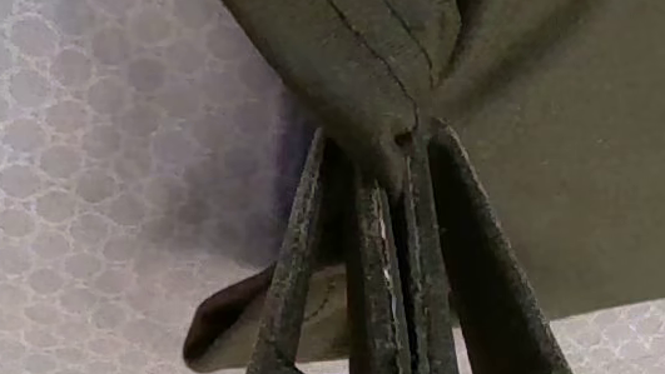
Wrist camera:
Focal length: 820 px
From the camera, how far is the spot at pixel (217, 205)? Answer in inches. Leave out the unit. 6.2
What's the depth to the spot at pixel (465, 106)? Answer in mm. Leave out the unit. 146
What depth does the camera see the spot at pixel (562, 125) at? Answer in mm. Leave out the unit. 155
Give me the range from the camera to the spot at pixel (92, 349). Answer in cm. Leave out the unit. 17.1
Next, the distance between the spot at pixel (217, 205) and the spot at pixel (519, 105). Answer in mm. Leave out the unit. 59
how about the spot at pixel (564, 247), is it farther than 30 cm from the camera No.
